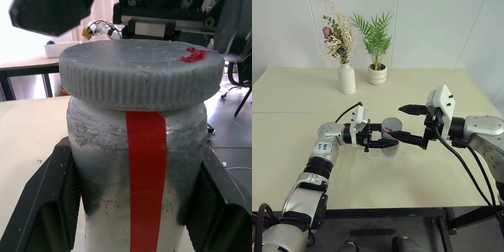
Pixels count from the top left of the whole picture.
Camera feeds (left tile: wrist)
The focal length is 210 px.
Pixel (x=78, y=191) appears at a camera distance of 0.076 m.
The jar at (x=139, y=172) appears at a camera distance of 0.059 m.
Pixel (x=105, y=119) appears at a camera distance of 0.057 m.
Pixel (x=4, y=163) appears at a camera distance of 0.323 m.
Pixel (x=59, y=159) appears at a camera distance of 0.069 m.
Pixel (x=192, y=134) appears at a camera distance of 0.060 m.
